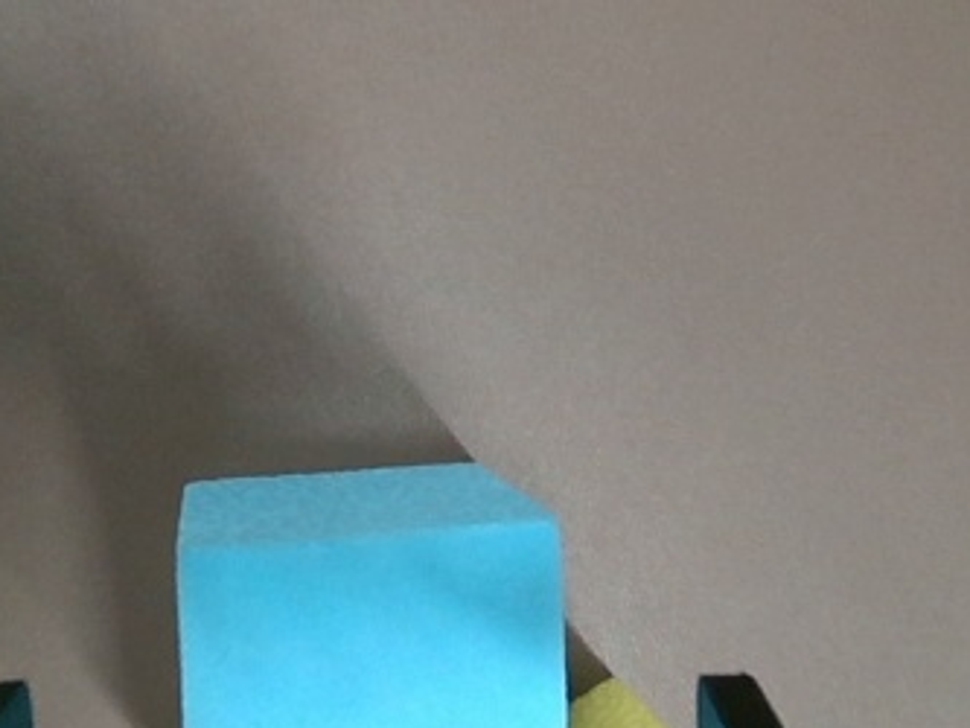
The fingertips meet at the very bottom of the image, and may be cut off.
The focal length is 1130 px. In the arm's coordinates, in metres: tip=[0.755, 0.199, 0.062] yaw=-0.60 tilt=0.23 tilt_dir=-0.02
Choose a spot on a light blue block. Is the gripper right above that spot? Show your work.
Light blue block: at (365, 703)
Spot straight below the gripper: (364, 682)
Gap right in the picture ~ -0.001 m
Gap up in the picture ~ -0.003 m
Picture right, in the arm's axes = (cos(yaw), sin(yaw)) = (cos(-0.60), sin(-0.60)) = (0.825, -0.565)
Picture up, in the arm's axes = (-sin(yaw), cos(yaw)) = (0.565, 0.825)
Move = gap right * picture right + gap up * picture up = -0.001 * (0.825, -0.565) + (-0.003) * (0.565, 0.825) = (-0.003, -0.002) m
New position = tip + move = (0.755, 0.199) + (-0.003, -0.002) = (0.752, 0.197) m
Length of the move = sqrt((-0.003)**2 + (-0.002)**2) = 0.004 m
Lined up (within 0.02 m)? 0.004 < 0.02, so yes
